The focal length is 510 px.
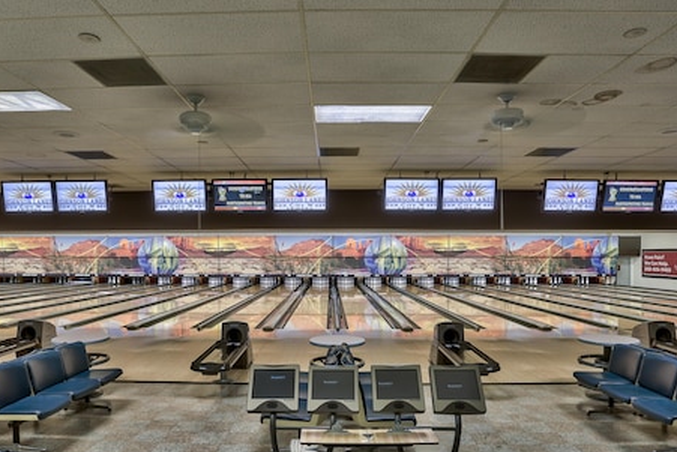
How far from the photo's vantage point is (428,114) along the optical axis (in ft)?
14.7

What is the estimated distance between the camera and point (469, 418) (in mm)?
3645

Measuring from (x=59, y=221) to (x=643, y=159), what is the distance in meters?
7.89

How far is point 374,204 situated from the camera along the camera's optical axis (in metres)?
7.54

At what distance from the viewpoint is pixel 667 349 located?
5223 millimetres

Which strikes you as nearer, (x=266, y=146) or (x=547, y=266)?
(x=266, y=146)

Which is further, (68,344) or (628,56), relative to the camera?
(68,344)

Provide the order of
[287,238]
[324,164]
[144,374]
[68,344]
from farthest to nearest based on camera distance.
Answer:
[287,238] → [324,164] → [144,374] → [68,344]

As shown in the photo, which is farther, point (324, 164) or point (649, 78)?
point (324, 164)

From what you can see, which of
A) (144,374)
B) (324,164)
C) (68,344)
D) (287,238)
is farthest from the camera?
(287,238)

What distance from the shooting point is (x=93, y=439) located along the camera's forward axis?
3178mm

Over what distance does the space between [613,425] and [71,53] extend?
4.32 metres

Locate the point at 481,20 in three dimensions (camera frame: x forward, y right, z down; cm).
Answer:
(272, 73, -105)

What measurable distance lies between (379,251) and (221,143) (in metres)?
11.1

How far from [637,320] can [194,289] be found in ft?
37.6

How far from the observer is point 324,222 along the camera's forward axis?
7408mm

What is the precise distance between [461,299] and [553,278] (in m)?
6.32

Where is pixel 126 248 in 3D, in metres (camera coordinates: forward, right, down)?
(16.42, -6.97, 0.76)

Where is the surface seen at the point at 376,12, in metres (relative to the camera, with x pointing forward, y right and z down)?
(2.61, 0.18, -1.05)

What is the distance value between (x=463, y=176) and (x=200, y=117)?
14.2ft

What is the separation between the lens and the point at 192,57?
3146 millimetres

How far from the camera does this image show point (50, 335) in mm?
5085

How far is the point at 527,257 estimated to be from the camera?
655 inches
